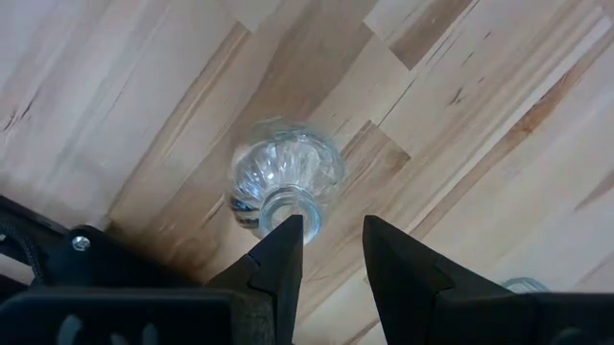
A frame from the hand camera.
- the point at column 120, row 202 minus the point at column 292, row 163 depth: 0.027 m.
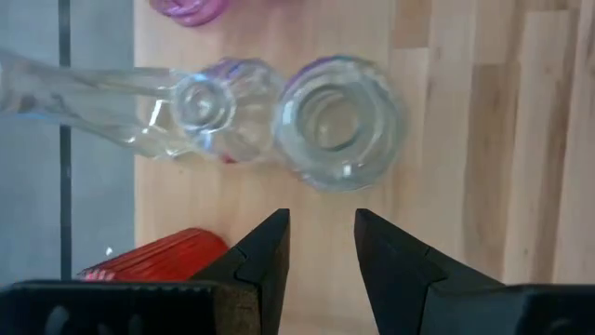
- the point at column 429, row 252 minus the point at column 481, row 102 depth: -0.235 m.
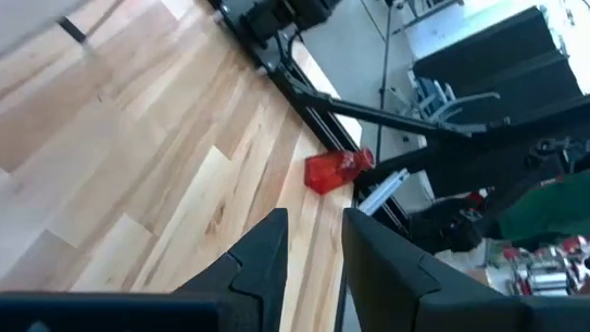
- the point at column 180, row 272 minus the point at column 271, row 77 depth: -0.243 m.
